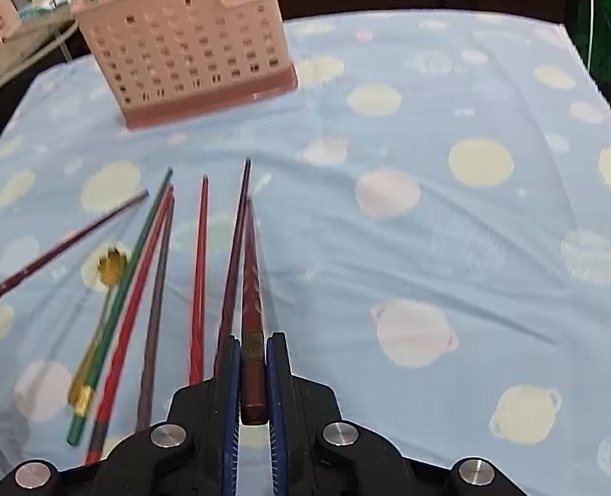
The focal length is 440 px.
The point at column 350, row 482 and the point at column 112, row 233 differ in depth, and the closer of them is the point at column 350, row 482.
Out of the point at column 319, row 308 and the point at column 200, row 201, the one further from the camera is the point at column 200, row 201.
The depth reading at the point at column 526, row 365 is 22 centimetres.
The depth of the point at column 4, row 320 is 29 centimetres.
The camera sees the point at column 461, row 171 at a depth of 32 centimetres.
